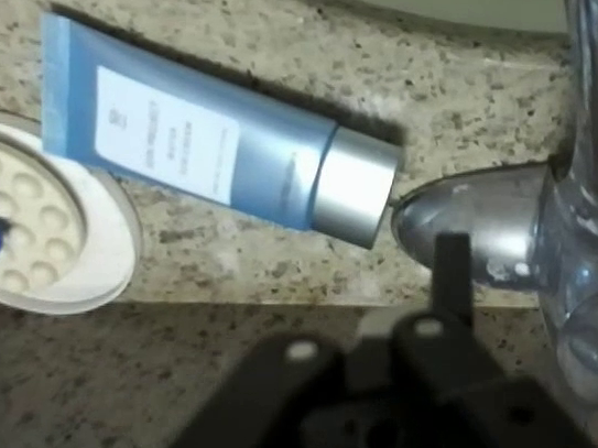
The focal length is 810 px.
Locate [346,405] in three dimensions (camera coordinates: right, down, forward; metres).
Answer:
(0.007, 0.026, 0.116)

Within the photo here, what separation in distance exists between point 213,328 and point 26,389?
67 millimetres

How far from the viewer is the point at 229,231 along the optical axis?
31.1 centimetres

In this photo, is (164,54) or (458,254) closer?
(458,254)

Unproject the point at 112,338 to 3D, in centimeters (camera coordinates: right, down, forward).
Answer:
(-7.0, 4.4, 33.3)

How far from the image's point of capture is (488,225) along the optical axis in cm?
26.3

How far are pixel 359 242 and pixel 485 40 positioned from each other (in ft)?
0.257

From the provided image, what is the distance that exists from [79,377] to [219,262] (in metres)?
0.064

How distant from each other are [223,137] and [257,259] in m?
0.069

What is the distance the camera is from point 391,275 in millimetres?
303

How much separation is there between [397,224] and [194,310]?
9.7 cm

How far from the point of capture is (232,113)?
10.13 inches

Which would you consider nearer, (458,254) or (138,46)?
(458,254)

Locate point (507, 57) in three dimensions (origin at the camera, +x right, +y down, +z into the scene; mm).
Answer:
(63, -51, 239)

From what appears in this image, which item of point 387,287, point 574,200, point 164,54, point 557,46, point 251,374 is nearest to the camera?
point 251,374

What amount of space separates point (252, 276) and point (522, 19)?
0.143 m

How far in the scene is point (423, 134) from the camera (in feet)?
0.857

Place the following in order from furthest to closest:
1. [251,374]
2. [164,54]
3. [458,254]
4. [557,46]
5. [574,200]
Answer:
[164,54]
[557,46]
[574,200]
[458,254]
[251,374]

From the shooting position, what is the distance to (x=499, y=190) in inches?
10.21

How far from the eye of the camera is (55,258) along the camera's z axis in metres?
0.321

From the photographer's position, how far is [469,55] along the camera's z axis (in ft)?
0.791

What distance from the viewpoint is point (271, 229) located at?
305 millimetres

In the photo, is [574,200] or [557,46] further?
[557,46]
